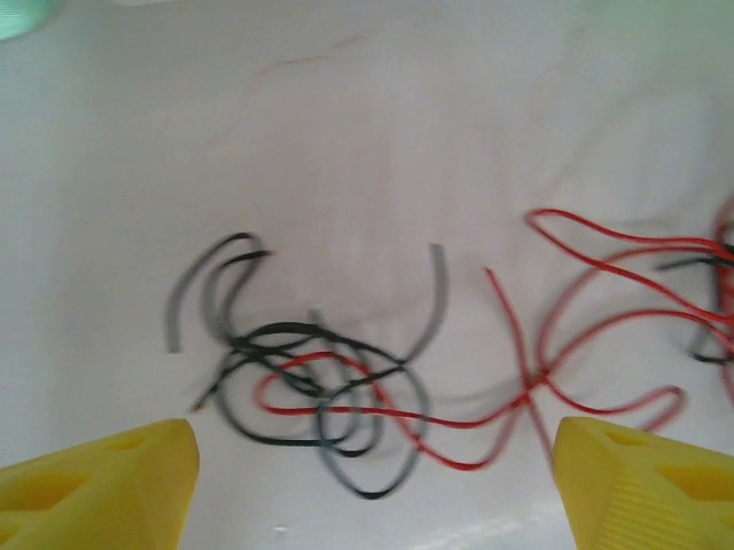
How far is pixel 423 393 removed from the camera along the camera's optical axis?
9.26 inches

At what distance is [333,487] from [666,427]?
7.05 inches

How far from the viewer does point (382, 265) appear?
0.800ft

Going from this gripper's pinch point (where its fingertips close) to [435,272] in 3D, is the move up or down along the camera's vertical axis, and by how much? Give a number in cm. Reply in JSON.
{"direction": "up", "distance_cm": 3.6}

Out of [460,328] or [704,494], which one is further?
[460,328]

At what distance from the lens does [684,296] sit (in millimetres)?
248

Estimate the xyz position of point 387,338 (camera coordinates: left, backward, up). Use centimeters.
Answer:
(-1.0, -23.9, -3.4)

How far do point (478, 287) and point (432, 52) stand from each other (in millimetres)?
140

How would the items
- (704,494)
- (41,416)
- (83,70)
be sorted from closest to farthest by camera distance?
1. (704,494)
2. (41,416)
3. (83,70)

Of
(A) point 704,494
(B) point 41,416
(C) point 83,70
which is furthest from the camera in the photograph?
(C) point 83,70

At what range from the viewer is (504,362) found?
23.9 cm

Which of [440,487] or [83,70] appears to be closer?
[440,487]

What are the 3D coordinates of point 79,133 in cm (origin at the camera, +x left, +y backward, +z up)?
(15.9, -24.7, 7.8)

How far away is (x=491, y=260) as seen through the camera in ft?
0.809

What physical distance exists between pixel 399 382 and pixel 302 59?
0.190 metres

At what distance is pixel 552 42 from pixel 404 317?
0.187m

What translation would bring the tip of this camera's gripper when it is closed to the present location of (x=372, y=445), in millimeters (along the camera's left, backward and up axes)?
(-1, -137, -53)

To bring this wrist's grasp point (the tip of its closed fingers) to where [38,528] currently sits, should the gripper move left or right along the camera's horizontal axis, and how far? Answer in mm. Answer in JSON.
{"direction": "left", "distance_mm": 43}

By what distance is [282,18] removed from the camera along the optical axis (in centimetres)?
26.1

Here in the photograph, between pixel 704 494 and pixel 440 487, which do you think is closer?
pixel 704 494

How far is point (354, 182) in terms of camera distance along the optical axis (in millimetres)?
249

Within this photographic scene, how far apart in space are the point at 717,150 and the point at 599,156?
72mm

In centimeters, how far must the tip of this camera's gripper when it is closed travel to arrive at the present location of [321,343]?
14.5

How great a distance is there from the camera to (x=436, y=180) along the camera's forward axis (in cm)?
25.2

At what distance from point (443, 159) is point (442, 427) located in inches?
5.73

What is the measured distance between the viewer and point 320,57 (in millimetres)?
259

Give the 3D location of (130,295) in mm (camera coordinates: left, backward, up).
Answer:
(125, -236, -11)
